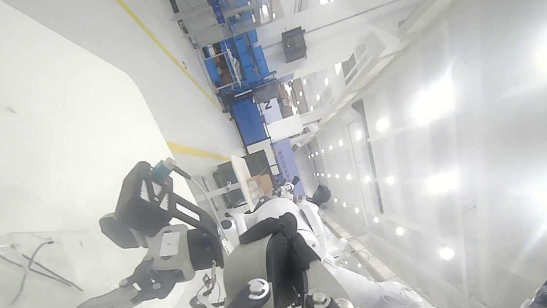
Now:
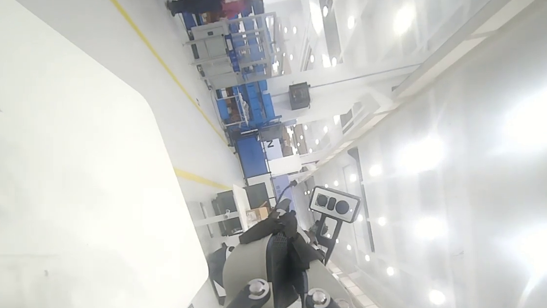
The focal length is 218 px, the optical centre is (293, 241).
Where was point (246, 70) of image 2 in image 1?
[232, 19]
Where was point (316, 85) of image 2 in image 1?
[312, 29]
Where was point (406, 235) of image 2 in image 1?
[416, 192]
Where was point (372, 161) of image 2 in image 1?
[379, 114]
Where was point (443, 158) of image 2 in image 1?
[456, 103]
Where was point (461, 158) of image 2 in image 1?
[476, 102]
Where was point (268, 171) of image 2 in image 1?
[267, 136]
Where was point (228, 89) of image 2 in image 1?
[215, 45]
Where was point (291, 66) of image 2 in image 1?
[283, 7]
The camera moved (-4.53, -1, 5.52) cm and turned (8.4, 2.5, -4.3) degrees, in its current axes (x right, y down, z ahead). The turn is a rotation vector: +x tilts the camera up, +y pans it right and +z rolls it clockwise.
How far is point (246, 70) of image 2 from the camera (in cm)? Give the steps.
Match in image 1: (232, 19)
Lens distortion: small
Without the rotation = (232, 19) rotated by (-8.4, -2.5, 4.3) degrees = (244, 71)
Parallax in x = 244 − 246 = -2 px, too small to triangulate
Estimated depth ≈ 468.4 cm
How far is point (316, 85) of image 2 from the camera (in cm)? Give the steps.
Match in image 1: (312, 29)
Lens distortion: small
Without the rotation = (312, 29) rotated by (-8.4, -2.5, 4.3) degrees = (314, 86)
Parallax in x = 314 − 316 = -2 px, too small to triangulate
Estimated depth ≈ 499.2 cm
